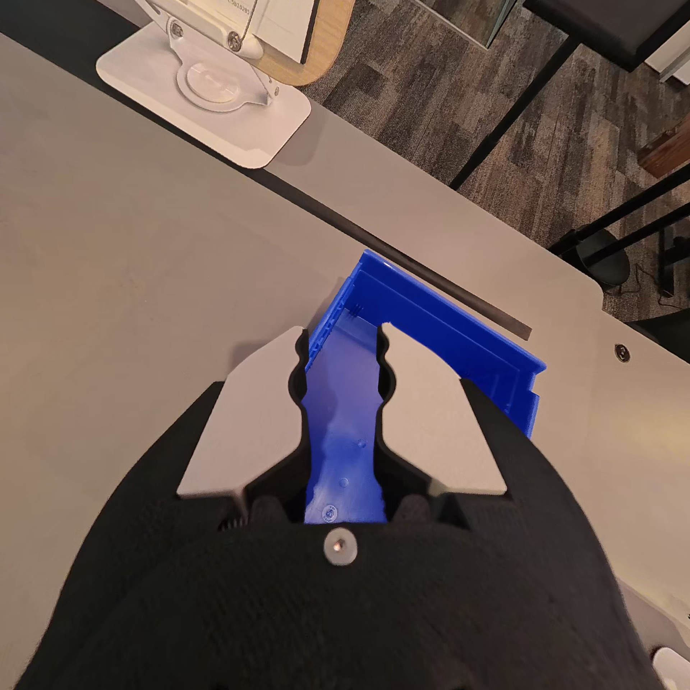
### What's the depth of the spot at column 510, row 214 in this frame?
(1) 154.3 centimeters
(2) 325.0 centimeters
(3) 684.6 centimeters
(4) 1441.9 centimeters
(1)

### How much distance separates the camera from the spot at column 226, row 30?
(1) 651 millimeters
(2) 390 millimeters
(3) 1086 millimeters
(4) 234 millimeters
(4)

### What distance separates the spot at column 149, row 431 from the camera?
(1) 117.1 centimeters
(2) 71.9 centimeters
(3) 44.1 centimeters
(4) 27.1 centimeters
(4)

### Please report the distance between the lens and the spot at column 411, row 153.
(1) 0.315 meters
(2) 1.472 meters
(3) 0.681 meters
(2)

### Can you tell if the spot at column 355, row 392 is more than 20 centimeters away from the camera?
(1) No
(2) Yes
(2)

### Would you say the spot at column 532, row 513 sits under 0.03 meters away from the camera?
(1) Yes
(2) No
(2)

